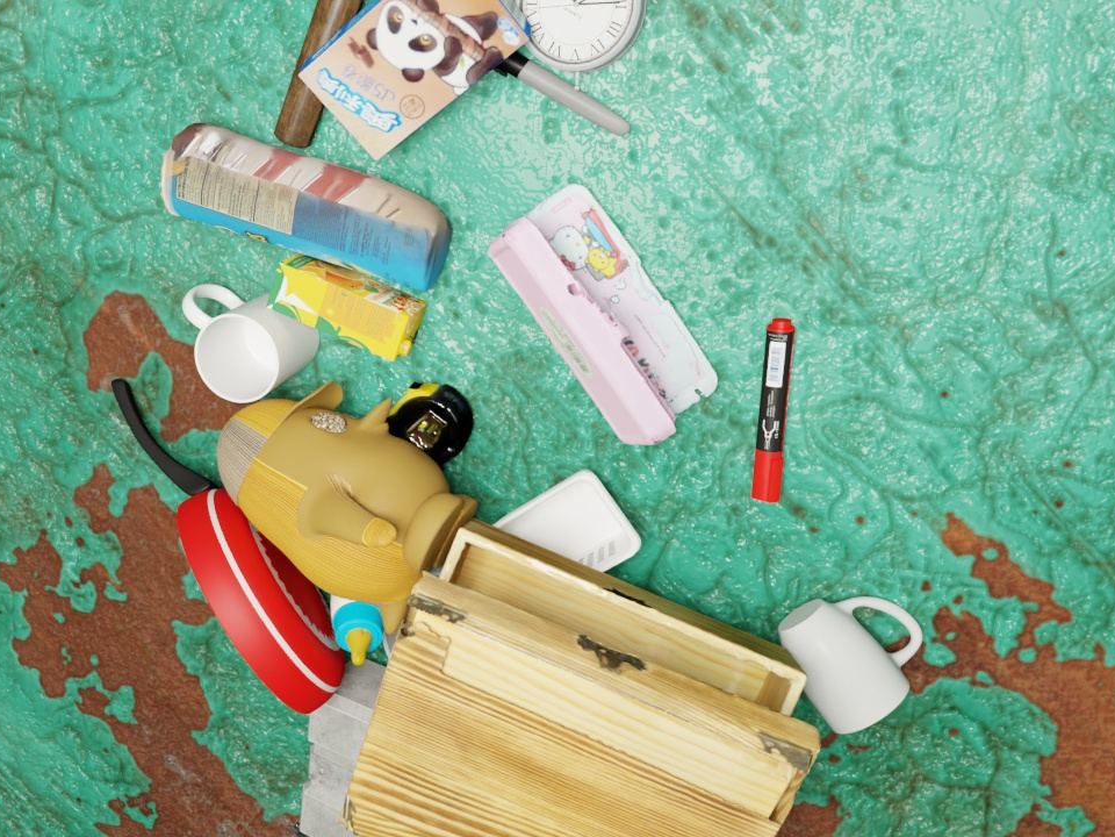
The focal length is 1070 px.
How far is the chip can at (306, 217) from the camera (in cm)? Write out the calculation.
Edge pixels: (163, 160), (447, 248)
Physical size parallel to the image plane: about 23.9 cm
Size in the image = sqrt((447 - 163)^2 + (248 - 160)^2) = 297 px
Distance = focal length * physical size / size in the image = 1070 * 23.9 / 297 = 86.1 cm
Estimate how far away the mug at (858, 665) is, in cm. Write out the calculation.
Edge pixels: (780, 641), (921, 641)
Physical size parallel to the image plane: about 11.4 cm
Size in the image = 921 - 780 = 141 px
Distance = focal length * physical size / size in the image = 1070 * 11.4 / 141 = 86.5 cm
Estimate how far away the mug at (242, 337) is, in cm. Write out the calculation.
Edge pixels: (194, 343), (318, 343)
Physical size parallel to the image plane: about 10.4 cm
Size in the image = 318 - 194 = 124 px
Distance = focal length * physical size / size in the image = 1070 * 10.4 / 124 = 89.7 cm
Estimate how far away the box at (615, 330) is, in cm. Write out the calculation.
Edge pixels: (520, 217), (672, 433)
Physical size parallel to the image plane: about 20.5 cm
Size in the image = sqrt((672 - 520)^2 + (433 - 217)^2) = 264 px
Distance = focal length * physical size / size in the image = 1070 * 20.5 / 264 = 83.1 cm
